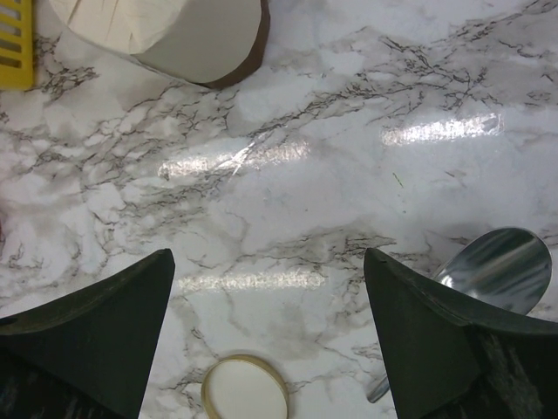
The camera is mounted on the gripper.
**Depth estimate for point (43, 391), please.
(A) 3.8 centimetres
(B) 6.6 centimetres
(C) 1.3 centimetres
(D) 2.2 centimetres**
B

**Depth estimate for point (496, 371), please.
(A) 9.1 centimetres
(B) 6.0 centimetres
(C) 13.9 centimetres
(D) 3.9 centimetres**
B

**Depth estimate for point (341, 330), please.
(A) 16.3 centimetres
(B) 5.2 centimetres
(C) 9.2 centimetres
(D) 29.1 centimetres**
D

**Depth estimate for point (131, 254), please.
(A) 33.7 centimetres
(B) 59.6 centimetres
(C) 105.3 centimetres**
A

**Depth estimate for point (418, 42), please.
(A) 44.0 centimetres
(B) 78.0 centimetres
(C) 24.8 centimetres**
C

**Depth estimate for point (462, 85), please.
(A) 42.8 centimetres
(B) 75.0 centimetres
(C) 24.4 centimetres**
C

